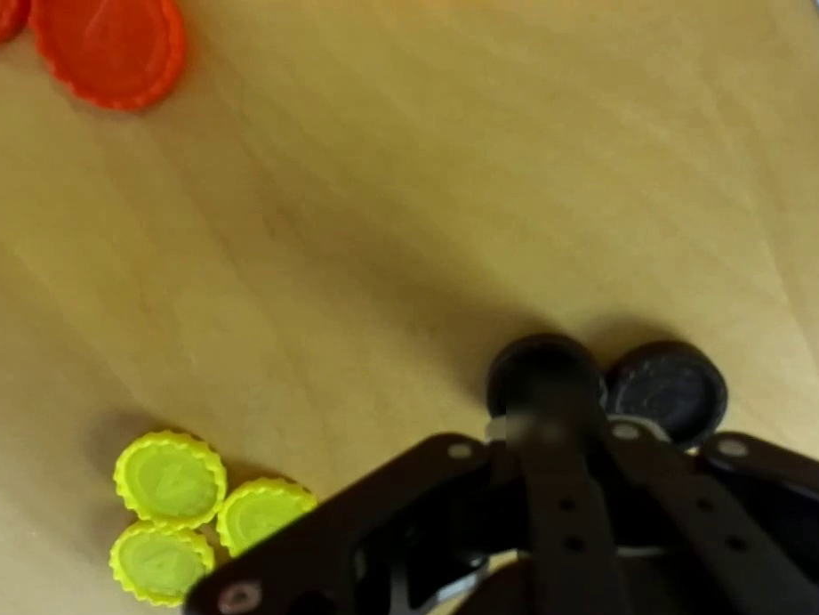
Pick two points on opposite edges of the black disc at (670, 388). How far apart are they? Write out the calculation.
Real size ≈ 3.0 cm
Edge pixels: (617, 362), (723, 414)
Size in pixels = √((723 - 617)² + (414 - 362)²) = 118 px
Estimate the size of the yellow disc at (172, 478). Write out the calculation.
Real size ≈ 3.1 cm
Edge pixels: (115, 465), (225, 491)
Size in pixels = √((225 - 115)² + (491 - 465)²) = 113 px
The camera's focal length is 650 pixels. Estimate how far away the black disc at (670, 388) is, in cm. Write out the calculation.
Distance from the camera = focal length · real size / size in pixels = 650 · 3.0 / 118 = 16.5 cm
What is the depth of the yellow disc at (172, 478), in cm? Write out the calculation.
Distance from the camera = focal length · real size / size in pixels = 650 · 3.1 / 113 = 17.8 cm
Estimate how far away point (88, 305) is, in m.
0.173
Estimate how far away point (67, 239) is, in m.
0.166
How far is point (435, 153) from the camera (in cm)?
15.3
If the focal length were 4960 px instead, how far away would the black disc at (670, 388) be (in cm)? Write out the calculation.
Distance from the camera = focal length · real size / size in pixels = 4960 · 3.0 / 118 = 126.1 cm
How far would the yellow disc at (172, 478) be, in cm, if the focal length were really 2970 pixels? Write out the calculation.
Distance from the camera = focal length · real size / size in pixels = 2970 · 3.1 / 113 = 81.5 cm
